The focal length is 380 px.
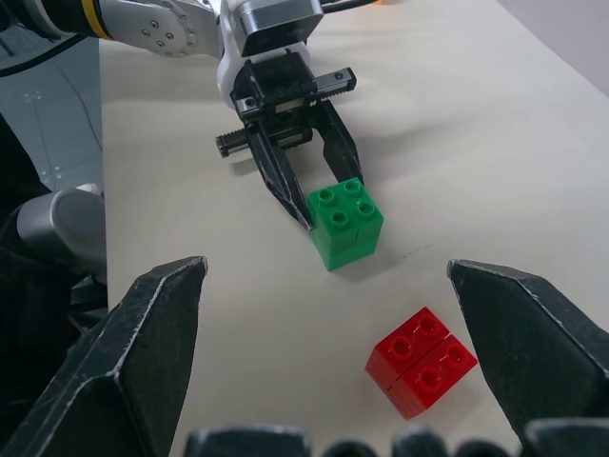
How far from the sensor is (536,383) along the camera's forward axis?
70 mm

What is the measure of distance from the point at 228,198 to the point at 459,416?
6.91 inches

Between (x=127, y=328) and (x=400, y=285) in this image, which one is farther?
(x=400, y=285)

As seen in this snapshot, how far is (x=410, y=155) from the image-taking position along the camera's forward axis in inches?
10.28

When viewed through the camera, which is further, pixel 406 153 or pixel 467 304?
pixel 406 153

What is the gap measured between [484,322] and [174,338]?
0.226 feet

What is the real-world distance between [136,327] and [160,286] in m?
0.013

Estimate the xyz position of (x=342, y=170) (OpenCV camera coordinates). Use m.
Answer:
(0.026, -0.037, 0.238)

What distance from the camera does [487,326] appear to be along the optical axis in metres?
0.086

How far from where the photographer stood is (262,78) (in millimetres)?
215

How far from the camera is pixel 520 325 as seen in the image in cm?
7.4

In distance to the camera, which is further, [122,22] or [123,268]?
[122,22]

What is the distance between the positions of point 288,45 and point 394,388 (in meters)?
0.191

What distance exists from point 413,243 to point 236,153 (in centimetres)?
13.4

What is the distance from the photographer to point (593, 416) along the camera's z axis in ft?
0.191

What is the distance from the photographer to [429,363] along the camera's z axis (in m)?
0.159

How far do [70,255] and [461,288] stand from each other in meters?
0.369

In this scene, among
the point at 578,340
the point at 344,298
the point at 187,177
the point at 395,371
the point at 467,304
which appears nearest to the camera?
the point at 578,340

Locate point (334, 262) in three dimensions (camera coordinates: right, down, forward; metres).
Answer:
(0.018, 0.018, 0.210)

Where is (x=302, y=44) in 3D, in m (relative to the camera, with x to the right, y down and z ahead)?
(0.001, -0.111, 0.225)

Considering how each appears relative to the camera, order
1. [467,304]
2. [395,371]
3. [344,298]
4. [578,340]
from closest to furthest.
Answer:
[578,340] < [467,304] < [395,371] < [344,298]

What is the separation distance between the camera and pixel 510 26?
0.349 meters

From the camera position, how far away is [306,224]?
0.211 m
